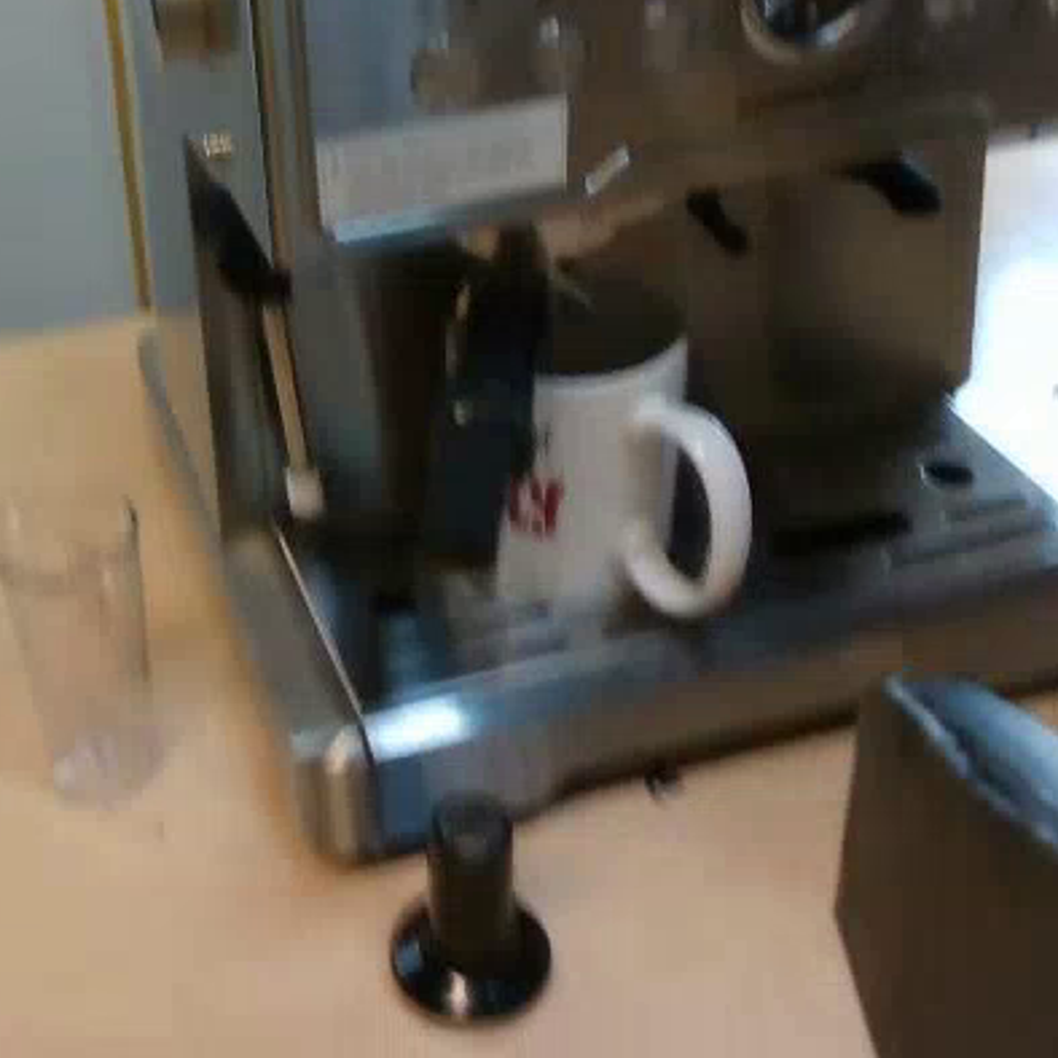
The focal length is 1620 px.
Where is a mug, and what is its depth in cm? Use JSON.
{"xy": [584, 533], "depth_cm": 54.2}
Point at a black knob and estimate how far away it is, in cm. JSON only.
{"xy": [471, 957], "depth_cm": 48.3}
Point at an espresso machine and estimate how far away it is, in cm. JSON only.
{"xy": [704, 30], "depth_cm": 42.5}
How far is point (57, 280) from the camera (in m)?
1.32
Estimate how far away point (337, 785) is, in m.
0.52
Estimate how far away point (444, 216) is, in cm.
43.1
